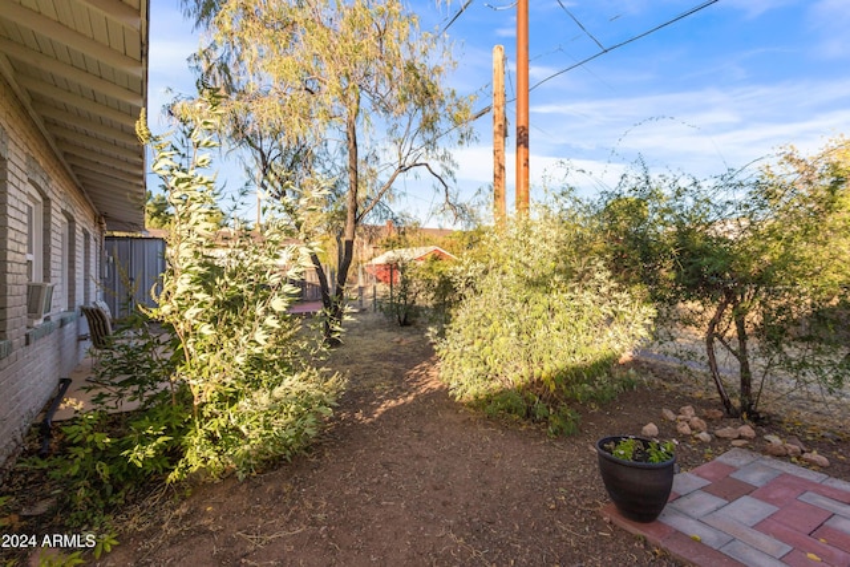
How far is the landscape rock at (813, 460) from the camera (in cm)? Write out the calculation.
Opposite edges: (802, 453), (829, 465)
Real size ~ 23.3 cm
Apparent size = sqrt((829 - 802)**2 + (465 - 453)**2) = 30 px
Focal length ~ 420 px
Depth = focal length * real size / apparent size = 420 * 23.3 / 30 = 326.2 cm
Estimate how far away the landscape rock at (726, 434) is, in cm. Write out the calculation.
Opposite edges: (714, 432), (741, 434)
Real size ~ 24.7 cm
Apparent size = sqrt((741 - 714)**2 + (434 - 432)**2) = 27 px
Depth = focal length * real size / apparent size = 420 * 24.7 / 27 = 384.2 cm
